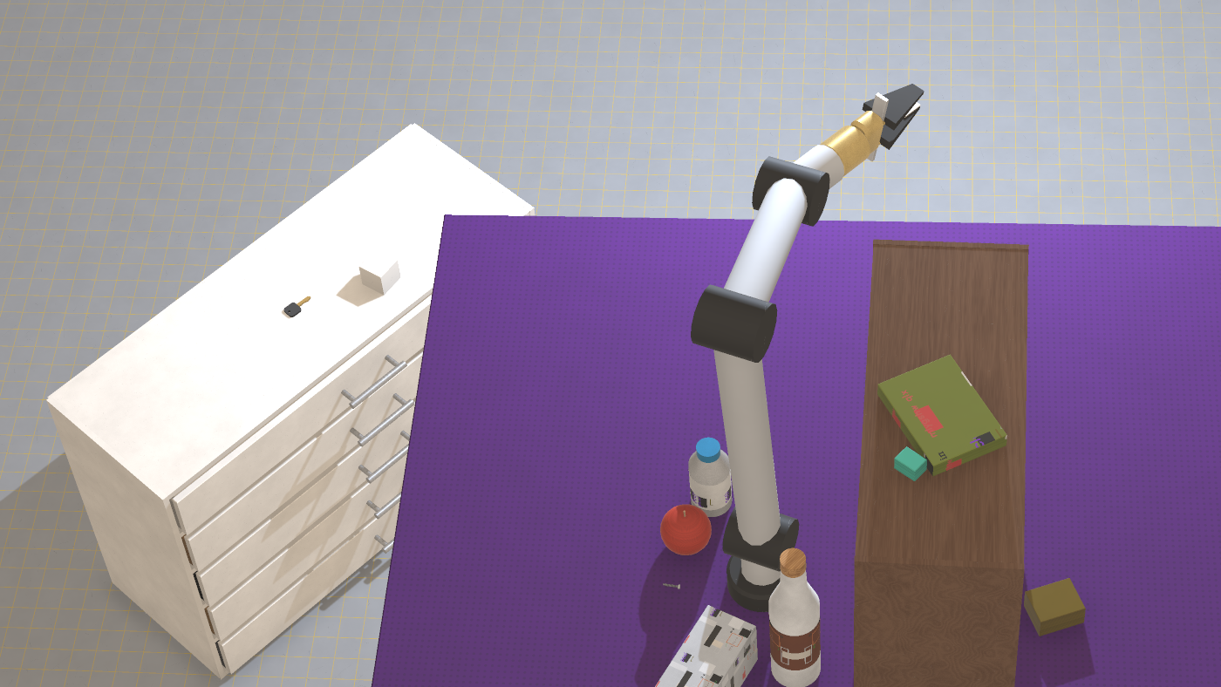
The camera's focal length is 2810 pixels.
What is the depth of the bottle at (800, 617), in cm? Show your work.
True size ≈ 5.8 cm
Edge pixels: (769, 618), (819, 617)
Size in the image = √((819 − 769)² + (618 − 617)²) = 50 px
Depth = focal length × true size / size in the image = 2810 × 5.8 / 50 = 326.0 cm
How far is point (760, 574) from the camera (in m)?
3.424
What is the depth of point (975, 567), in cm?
293.2
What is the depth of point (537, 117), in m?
5.171
